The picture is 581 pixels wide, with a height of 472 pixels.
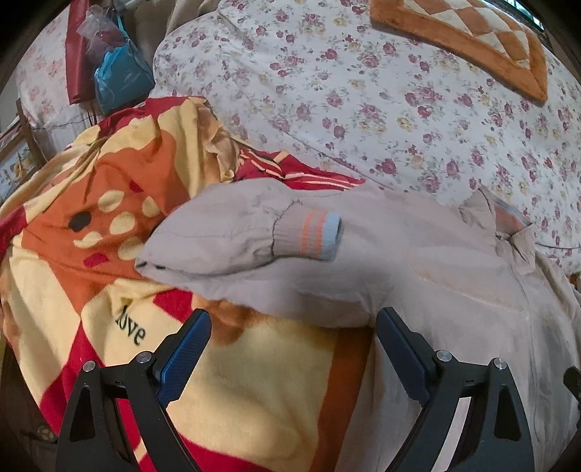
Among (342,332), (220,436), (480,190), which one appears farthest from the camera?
(480,190)

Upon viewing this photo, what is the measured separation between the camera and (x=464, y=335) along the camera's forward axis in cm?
16.8

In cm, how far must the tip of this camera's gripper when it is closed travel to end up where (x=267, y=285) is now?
6.9

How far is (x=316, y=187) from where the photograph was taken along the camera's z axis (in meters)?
0.38

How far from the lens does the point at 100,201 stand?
0.22 meters

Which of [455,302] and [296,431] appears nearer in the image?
[296,431]

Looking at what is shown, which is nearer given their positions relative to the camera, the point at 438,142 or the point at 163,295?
the point at 163,295

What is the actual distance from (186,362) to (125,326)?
189mm

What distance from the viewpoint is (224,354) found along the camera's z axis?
0.17 meters

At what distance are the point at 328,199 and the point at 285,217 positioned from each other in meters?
0.10

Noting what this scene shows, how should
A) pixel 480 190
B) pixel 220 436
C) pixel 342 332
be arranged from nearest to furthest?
pixel 220 436 < pixel 342 332 < pixel 480 190

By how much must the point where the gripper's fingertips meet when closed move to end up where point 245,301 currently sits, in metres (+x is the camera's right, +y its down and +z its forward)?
(-0.040, 0.012, 0.060)

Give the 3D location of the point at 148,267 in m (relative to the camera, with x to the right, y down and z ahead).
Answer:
(-0.159, 0.022, 0.215)

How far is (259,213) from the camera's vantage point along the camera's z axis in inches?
8.16

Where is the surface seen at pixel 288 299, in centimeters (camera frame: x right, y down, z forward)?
(-0.4, 4.4, 18.9)

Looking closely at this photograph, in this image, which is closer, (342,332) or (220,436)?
(220,436)

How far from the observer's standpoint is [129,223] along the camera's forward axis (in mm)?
256

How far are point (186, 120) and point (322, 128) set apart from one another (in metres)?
0.26

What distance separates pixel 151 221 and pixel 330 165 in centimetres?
32.1

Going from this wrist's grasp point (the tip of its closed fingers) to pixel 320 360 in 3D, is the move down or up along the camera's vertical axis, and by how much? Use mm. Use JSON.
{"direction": "down", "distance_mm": 58}

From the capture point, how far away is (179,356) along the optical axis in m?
0.07

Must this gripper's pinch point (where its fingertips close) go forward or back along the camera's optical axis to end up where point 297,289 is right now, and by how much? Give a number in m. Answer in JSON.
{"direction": "forward", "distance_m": 0.063}

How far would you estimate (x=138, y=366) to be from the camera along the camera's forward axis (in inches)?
2.40

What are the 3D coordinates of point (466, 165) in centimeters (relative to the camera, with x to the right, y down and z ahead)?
(32.0, -15.2, 30.8)

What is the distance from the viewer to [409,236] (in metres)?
0.25

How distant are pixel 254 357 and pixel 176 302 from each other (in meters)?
0.11

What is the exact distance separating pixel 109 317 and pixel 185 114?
381mm
